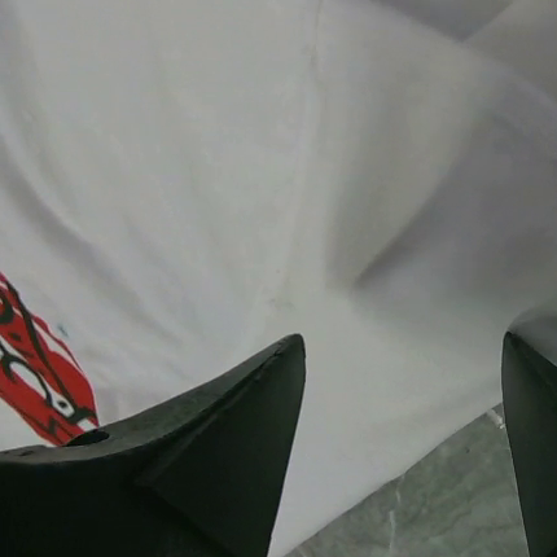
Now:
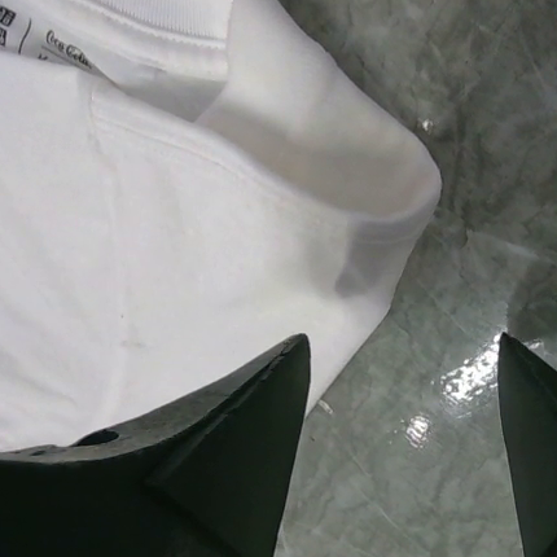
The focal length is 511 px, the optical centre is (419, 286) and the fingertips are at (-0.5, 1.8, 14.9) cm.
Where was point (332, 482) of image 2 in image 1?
[474, 498]
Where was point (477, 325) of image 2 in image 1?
out of view
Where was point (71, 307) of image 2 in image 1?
[219, 251]
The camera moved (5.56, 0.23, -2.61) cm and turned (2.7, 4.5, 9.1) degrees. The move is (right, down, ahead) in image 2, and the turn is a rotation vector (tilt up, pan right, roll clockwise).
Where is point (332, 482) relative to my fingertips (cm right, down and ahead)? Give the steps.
Match in image 1: (474, 498)
Lens distortion: small
With the camera's turn undone = (474, 498) rotated by (-2.7, -4.5, -9.1) degrees = (470, 516)
Disparity in x = 470 - 332 = 138 px
Pixels from centre = 470 - 419 = 51 px
Depth = (focal length * move right - pixels from centre * move ahead) / disparity = (511 * 5.56 - 51 * (-2.61)) / 138 = (2841.16 - (-133.11)) / 138 = 2974.27 / 138 = 21.6 cm
Right of the camera = (x - centre x) * depth / focal length = (332 - 419) * 21.6 / 511 = -3.7 cm
Down from the camera = (y - centre y) * depth / focal length = (482 - 286) * 21.6 / 511 = 8.3 cm
Offset = (right, down, depth) - fingertips = (-3.7, 8.3, 21.6) - (-0.5, 1.8, 14.9) = (-3.2, 6.5, 6.7) cm
If I closed now, would that point be between the fingertips? no
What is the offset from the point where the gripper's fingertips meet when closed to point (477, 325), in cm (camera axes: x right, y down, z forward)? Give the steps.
Match in image 1: out of view, so can't triangulate
Depth ~ 15.6 cm
Right of the camera = (x - centre x) * depth / focal length = (477 - 419) * 15.6 / 511 = 1.8 cm
Down from the camera = (y - centre y) * depth / focal length = (325 - 286) * 15.6 / 511 = 1.2 cm
Offset = (right, down, depth) - fingertips = (1.8, 1.2, 15.6) - (-0.5, 1.8, 14.9) = (2.3, -0.6, 0.7) cm
If I closed now, would that point be between the fingertips? maybe
